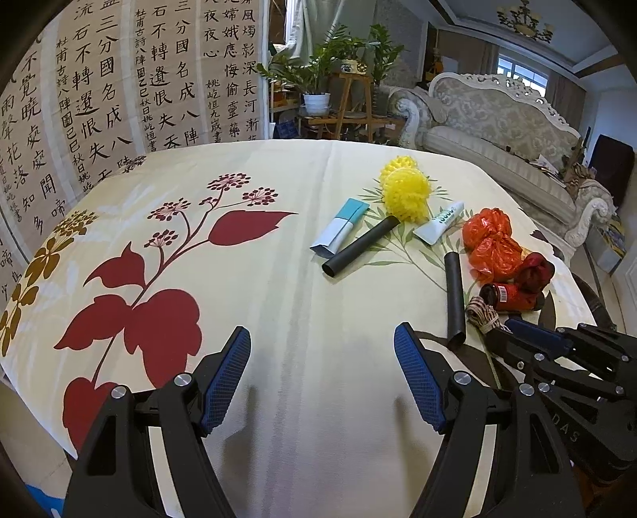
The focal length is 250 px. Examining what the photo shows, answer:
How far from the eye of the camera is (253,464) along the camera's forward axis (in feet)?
0.291

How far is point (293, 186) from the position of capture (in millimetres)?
280

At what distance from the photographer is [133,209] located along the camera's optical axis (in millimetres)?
243

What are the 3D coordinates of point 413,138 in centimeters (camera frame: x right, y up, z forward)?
(67.4, 94.9, 152.3)

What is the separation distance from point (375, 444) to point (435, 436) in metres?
0.035

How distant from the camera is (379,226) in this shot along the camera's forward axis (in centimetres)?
21.5

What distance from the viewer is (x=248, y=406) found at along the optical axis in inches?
4.40

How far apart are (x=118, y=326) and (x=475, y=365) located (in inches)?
10.09

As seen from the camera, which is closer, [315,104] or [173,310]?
[173,310]

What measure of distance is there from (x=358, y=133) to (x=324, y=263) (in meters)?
1.498

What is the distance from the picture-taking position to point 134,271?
0.563 ft

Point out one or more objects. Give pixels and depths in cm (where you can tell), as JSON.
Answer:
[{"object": "blue-and-white packet", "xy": [339, 225], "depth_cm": 20.7}, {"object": "white tube", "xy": [438, 223], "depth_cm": 22.5}, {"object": "flowered tablecloth", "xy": [279, 279], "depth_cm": 17.6}, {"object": "sofa", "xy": [498, 132], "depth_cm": 145.4}, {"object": "yellow mesh ball", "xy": [406, 191]}]

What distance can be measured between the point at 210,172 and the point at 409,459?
0.387 metres

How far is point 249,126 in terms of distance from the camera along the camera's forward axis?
39.21 inches

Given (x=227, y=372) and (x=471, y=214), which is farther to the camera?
(x=471, y=214)

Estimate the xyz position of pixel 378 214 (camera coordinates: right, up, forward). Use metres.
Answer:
(0.058, 0.054, 0.241)

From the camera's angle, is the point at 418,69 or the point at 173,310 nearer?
the point at 173,310

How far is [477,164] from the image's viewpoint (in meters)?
1.301
